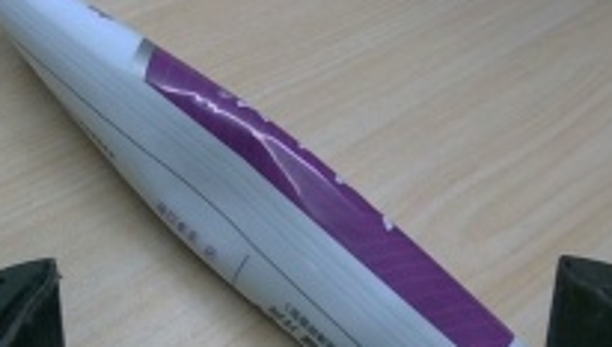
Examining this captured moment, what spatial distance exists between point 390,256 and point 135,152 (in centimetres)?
6.3

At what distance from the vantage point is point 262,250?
138 millimetres

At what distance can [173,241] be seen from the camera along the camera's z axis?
0.529ft

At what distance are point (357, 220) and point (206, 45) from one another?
102mm

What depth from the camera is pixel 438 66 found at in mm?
232

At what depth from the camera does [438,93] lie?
8.76 inches

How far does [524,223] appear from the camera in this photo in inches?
7.56

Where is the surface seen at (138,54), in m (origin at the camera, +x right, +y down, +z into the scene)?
(-0.039, -0.028, 0.152)

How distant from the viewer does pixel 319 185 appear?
0.139 meters

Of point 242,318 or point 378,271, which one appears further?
point 242,318

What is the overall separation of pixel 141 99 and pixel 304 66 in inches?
3.17

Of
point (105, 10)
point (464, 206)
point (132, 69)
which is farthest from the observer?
point (105, 10)

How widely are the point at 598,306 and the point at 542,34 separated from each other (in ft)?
0.642

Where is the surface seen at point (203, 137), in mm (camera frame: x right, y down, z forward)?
(-23, -8, 142)

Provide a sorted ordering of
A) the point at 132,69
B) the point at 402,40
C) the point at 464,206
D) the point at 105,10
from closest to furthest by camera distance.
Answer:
the point at 132,69 < the point at 464,206 < the point at 105,10 < the point at 402,40

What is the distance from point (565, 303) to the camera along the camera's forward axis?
0.090m

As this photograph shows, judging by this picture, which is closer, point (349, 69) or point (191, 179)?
point (191, 179)

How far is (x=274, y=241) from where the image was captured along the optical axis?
0.137m

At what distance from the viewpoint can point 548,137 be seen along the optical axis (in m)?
0.220

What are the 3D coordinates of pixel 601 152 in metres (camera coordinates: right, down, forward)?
(0.096, -0.006, 0.220)

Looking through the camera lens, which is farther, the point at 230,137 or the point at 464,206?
the point at 464,206

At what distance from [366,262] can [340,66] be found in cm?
10.3

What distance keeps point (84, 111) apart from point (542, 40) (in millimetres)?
179
